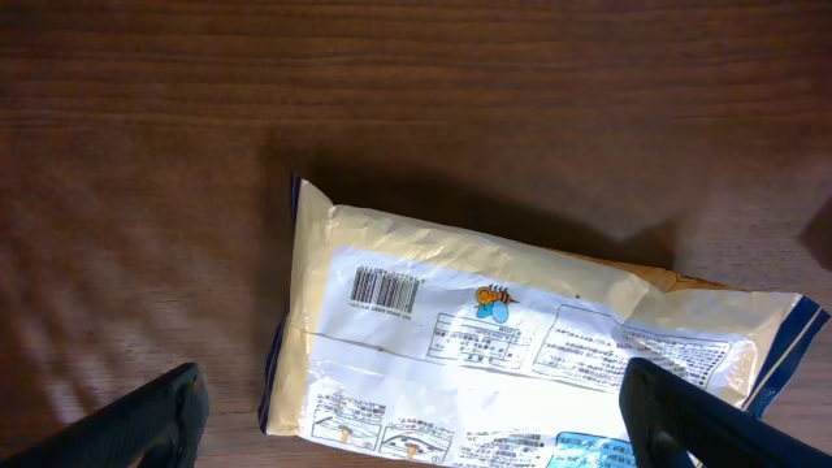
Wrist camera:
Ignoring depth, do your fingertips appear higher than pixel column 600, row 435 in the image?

Yes.

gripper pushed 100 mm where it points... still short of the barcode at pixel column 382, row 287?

No.

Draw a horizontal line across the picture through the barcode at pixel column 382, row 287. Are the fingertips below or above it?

Below.

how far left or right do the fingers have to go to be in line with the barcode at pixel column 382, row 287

1.3 cm left.

